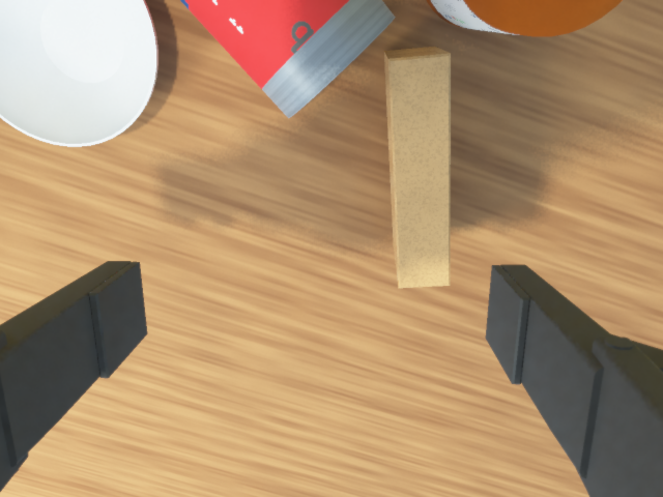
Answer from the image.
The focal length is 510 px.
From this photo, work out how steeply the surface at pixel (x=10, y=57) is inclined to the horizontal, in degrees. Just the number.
40
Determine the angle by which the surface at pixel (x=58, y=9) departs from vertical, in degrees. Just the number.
90
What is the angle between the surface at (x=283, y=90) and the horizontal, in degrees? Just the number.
42
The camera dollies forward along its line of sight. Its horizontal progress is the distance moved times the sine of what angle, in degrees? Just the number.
25
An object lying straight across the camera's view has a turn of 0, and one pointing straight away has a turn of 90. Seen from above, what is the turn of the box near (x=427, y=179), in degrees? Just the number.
85
